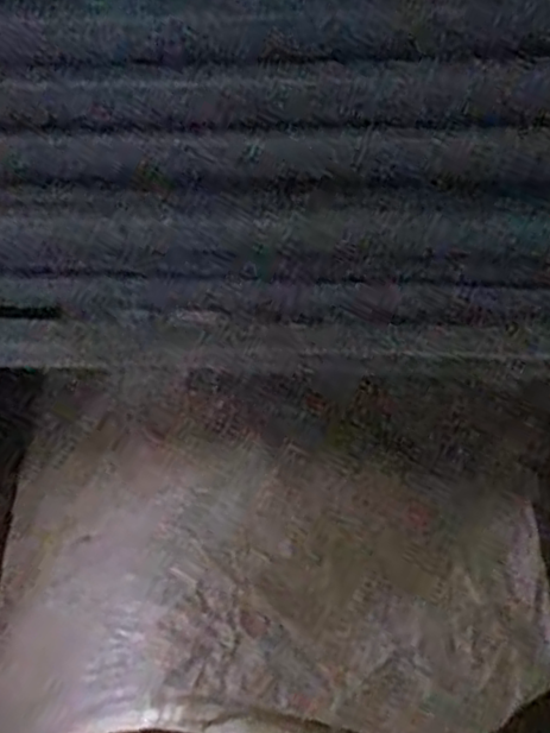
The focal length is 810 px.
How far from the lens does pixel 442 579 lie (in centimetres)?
61.6

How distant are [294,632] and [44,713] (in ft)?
0.61

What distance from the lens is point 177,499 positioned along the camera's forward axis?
614 mm

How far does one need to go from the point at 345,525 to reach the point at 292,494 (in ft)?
0.15

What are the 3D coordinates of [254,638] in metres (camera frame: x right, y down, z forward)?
(-0.013, 0.176, 0.540)

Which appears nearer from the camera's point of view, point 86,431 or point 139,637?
point 139,637

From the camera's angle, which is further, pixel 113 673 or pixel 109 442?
pixel 109 442

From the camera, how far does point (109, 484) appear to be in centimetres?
66.9

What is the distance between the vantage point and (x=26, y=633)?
64.8 cm

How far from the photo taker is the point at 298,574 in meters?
0.58

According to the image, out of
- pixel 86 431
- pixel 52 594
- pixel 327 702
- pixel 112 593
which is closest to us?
pixel 327 702

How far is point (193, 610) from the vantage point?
550mm

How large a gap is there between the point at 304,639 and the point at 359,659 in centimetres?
3.8

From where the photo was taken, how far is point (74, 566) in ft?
2.09

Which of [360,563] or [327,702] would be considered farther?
[360,563]

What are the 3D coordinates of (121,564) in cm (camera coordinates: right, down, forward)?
(-11.0, 14.2, 59.4)

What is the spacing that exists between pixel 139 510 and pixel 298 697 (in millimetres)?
185

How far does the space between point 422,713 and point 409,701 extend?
0.01 meters

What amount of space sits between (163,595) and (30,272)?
23.5 centimetres

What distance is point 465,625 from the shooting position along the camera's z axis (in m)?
0.58

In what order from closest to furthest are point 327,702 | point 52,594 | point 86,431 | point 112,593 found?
1. point 327,702
2. point 112,593
3. point 52,594
4. point 86,431

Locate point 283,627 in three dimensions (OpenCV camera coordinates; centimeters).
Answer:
(0.6, 17.2, 55.0)

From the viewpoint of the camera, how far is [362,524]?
2.104 feet
